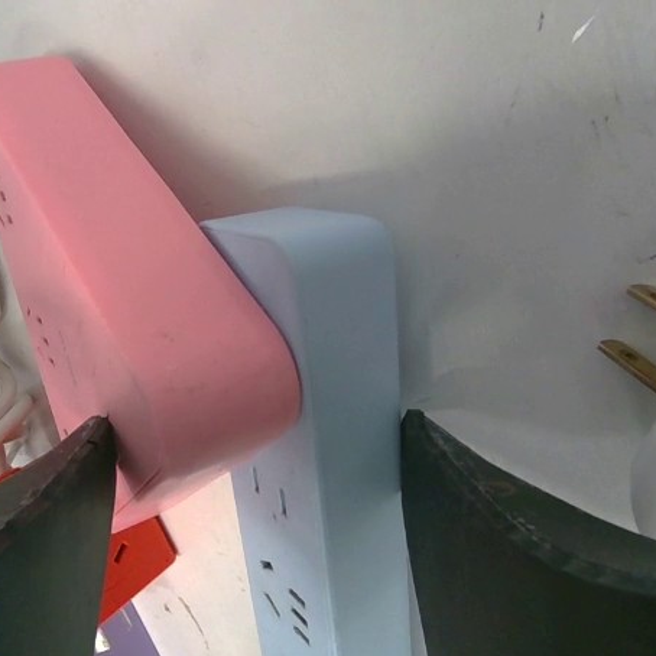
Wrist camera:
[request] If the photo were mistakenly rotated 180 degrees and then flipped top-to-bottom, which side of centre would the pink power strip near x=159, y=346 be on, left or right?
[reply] right
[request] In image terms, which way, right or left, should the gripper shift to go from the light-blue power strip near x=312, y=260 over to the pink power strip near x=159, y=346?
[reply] left
